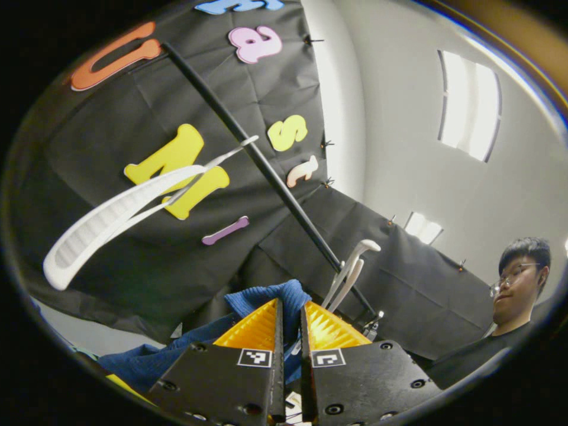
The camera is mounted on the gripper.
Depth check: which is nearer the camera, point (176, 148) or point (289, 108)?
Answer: point (176, 148)
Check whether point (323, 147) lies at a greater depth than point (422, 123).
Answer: No
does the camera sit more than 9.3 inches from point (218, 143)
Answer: Yes
